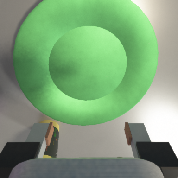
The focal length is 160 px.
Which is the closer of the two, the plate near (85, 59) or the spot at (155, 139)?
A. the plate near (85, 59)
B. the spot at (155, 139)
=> A.
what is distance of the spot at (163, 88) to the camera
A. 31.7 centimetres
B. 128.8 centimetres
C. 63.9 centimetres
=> A.
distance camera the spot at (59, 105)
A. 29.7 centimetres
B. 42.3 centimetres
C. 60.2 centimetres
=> A.
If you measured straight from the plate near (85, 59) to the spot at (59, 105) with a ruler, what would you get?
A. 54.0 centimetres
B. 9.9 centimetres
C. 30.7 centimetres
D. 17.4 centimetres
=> B.
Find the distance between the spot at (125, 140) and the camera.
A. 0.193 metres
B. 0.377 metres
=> B.
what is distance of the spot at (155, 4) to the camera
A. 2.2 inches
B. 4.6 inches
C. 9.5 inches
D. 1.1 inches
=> C.
